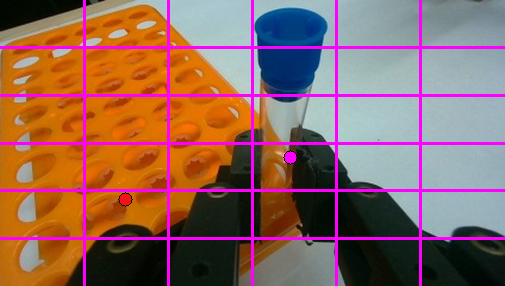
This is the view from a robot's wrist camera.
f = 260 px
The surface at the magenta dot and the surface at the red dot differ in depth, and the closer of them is the surface at the magenta dot.
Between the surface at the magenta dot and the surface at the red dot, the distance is 7.4cm.
